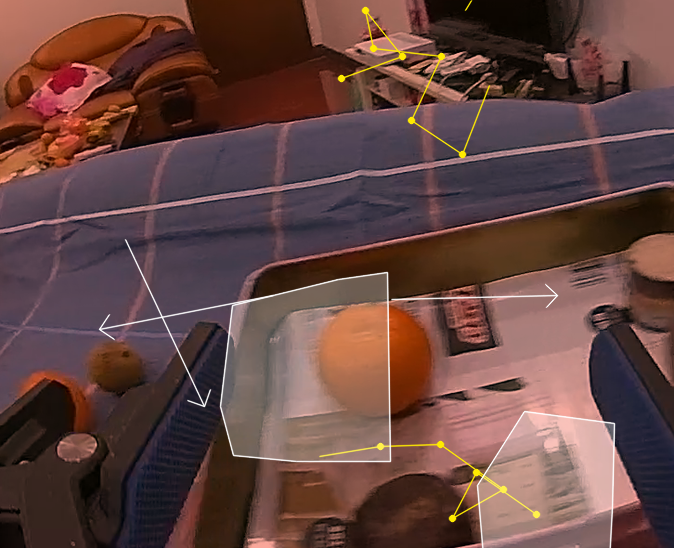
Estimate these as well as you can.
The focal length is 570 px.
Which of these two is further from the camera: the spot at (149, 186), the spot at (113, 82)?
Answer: The spot at (113, 82)
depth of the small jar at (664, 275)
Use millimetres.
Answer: 198 millimeters
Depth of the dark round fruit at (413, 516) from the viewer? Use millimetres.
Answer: 154 millimeters
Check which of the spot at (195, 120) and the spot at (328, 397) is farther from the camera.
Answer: The spot at (195, 120)
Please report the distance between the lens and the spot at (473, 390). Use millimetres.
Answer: 222 millimeters
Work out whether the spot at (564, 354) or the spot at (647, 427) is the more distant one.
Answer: The spot at (564, 354)
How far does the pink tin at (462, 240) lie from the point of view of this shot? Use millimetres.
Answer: 243 millimeters
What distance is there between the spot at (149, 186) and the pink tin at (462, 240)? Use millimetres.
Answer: 217 millimeters
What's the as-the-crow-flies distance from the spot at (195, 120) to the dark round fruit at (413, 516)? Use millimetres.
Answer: 3273 millimeters
